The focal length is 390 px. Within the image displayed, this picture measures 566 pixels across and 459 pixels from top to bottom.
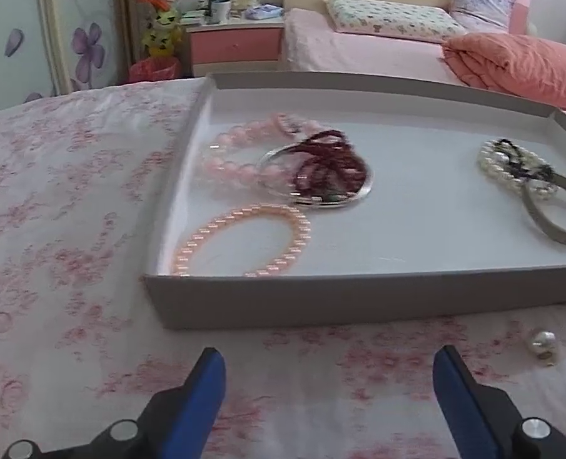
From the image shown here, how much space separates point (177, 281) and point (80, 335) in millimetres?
65

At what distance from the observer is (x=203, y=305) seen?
0.14 metres

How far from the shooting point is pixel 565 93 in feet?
3.06

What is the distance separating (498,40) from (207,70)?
1332 mm

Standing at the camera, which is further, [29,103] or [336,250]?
[29,103]

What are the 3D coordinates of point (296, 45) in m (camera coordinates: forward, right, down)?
(1.439, 0.038, -0.751)

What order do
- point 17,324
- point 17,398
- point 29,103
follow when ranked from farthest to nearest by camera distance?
point 29,103
point 17,324
point 17,398

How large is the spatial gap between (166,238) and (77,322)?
59mm

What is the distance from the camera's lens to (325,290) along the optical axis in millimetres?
138

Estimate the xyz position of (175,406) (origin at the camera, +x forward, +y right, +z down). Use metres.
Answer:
(0.084, -0.027, 0.042)

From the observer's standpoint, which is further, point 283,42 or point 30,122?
point 283,42

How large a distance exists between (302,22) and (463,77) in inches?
32.36

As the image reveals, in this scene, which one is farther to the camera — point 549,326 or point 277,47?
point 277,47

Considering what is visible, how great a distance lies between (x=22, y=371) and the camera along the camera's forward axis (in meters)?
0.14

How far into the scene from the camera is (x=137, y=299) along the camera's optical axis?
0.17 m

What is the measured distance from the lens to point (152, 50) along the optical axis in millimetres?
1811

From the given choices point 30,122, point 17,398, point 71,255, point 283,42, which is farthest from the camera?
point 283,42

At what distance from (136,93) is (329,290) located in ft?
1.00

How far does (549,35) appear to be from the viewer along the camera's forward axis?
1940 mm

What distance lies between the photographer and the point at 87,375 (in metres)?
0.14

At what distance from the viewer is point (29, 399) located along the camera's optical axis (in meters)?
0.13

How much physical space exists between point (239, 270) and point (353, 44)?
150.1cm

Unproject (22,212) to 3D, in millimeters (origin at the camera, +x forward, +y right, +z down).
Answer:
(216, -177, -15)
